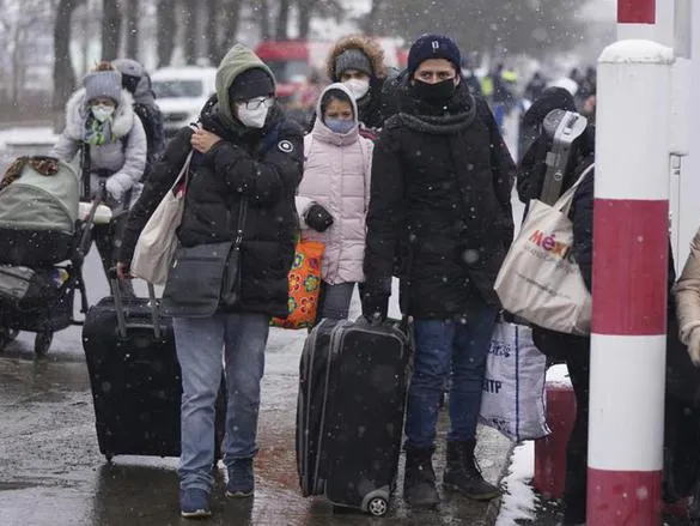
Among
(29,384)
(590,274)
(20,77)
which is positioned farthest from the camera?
(20,77)

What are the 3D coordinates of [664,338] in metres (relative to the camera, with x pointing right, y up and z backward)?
(0.93, -0.22, -5.30)

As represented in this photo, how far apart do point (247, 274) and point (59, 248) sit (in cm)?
381

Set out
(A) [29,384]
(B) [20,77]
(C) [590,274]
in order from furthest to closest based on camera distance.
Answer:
(B) [20,77]
(A) [29,384]
(C) [590,274]

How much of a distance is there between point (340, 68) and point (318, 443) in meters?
2.63

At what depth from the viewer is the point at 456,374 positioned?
6.81 m

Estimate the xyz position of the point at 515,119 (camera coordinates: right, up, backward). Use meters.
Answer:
(4.88, 4.24, -52.98)

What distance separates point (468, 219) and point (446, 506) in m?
1.07

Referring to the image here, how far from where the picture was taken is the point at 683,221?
884 cm

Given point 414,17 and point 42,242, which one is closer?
point 42,242

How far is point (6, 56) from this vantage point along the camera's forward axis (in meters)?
78.5

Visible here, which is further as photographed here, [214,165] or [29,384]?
[29,384]

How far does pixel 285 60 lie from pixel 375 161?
45.4 meters

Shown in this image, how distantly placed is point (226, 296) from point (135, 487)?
1023mm

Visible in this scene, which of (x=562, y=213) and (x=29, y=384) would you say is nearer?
(x=562, y=213)

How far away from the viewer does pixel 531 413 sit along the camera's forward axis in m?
6.71

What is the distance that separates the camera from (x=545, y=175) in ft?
20.5

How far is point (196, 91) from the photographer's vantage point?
41697 mm

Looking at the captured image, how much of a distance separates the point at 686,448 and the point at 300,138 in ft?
5.82

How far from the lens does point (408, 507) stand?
663 centimetres

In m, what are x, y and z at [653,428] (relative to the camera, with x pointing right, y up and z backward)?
(0.90, -0.49, -5.31)

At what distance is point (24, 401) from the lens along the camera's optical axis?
8710 mm

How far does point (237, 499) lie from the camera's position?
6720 mm
